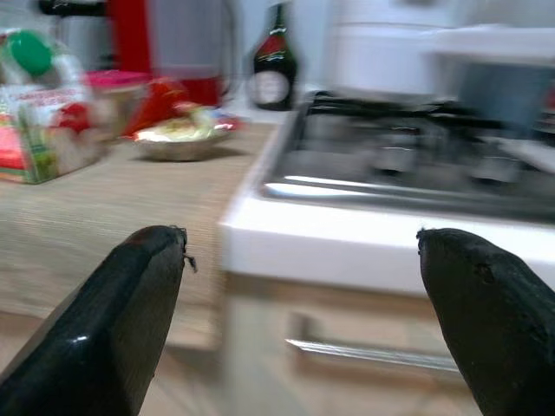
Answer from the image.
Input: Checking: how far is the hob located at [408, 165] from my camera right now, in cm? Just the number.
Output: 27.3
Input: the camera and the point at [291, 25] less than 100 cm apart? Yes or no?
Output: Yes.
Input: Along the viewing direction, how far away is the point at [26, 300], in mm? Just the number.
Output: 235
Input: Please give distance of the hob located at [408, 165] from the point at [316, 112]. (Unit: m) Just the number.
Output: 0.264
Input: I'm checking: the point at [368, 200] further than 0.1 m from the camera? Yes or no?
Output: Yes.
